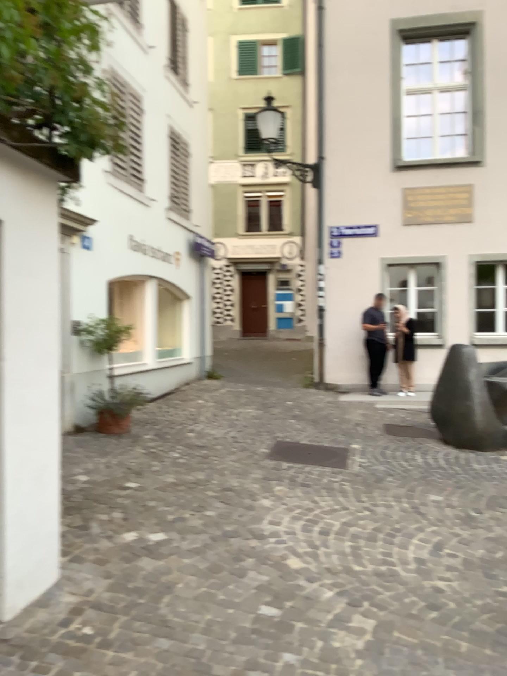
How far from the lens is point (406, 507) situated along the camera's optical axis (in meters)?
4.50

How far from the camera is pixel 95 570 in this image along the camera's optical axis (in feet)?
9.96

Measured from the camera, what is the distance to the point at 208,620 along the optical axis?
2654 millimetres

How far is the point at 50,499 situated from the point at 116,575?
0.57 metres

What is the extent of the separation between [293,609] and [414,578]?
91cm

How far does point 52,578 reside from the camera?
9.36 feet

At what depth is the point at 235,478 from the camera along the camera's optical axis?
191 inches

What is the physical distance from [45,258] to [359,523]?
9.32 ft

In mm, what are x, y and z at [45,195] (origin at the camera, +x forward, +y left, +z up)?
(2762, 1036, 695)

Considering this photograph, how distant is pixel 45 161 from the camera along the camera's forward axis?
272 cm

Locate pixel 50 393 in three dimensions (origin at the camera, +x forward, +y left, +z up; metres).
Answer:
(2.80, 1.02, -0.29)

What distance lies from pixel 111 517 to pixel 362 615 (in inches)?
70.5

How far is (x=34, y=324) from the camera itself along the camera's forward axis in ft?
8.87

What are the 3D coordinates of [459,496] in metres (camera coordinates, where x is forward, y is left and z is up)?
(4.86, -1.78, -1.40)

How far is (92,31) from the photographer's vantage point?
2.67 metres

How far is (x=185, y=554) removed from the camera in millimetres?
3309

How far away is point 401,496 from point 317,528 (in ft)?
3.81
